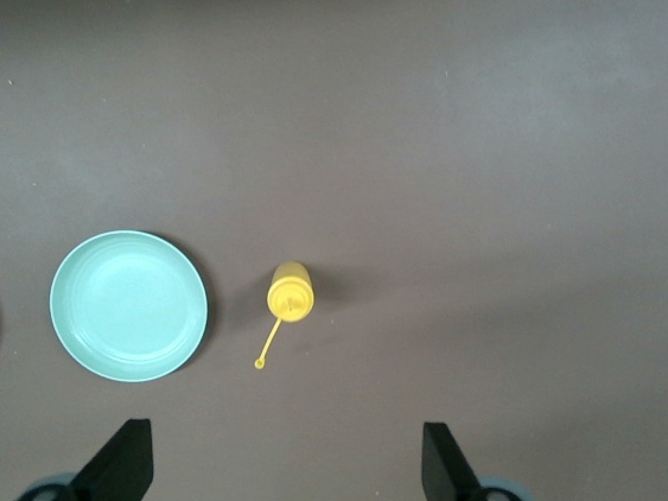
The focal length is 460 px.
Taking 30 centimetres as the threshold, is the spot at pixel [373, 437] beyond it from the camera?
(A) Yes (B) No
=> (A) Yes
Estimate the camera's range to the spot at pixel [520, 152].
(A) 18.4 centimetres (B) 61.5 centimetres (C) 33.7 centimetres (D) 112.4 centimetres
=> (B) 61.5 centimetres
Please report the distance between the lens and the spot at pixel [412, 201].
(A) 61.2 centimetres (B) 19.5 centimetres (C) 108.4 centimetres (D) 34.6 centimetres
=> (A) 61.2 centimetres
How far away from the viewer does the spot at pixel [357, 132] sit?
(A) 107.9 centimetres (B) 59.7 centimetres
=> (B) 59.7 centimetres
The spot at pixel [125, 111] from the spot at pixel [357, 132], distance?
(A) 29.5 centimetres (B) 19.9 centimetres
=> (A) 29.5 centimetres
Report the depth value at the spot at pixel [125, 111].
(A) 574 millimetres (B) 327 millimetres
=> (A) 574 millimetres
